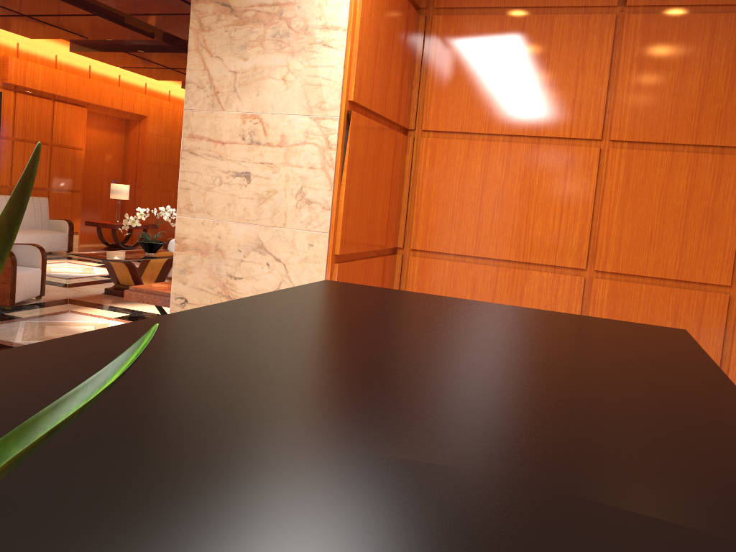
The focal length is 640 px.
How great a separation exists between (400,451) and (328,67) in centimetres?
289

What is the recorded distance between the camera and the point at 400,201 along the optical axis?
14.1 ft

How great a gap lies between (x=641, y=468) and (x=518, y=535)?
22 centimetres

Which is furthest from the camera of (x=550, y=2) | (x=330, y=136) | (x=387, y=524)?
(x=550, y=2)

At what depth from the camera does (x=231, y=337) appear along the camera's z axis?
101 centimetres

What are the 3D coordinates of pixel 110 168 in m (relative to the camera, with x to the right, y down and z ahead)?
(-5.37, -1.71, 13.28)

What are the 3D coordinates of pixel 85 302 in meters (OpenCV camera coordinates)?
(-3.08, 0.57, 6.93)

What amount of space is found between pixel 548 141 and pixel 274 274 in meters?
1.93

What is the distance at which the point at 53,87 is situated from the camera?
11.0 m

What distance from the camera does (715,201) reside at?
370 cm

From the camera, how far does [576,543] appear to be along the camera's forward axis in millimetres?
464

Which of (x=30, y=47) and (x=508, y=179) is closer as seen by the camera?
(x=508, y=179)

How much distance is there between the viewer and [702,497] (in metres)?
0.57

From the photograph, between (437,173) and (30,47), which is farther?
(30,47)

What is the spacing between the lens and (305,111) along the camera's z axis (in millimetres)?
3314

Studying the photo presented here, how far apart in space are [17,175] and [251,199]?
9.05 m

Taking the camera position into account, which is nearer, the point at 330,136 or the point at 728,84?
the point at 330,136

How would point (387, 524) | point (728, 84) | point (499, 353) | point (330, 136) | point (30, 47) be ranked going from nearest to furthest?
point (387, 524), point (499, 353), point (330, 136), point (728, 84), point (30, 47)

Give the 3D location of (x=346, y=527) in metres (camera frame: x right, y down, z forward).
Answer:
(-0.02, 0.20, 0.46)

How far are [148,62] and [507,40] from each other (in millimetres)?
7800

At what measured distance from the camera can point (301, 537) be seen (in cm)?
44

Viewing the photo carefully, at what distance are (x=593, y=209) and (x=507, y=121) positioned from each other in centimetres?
77

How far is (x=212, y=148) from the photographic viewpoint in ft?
11.5
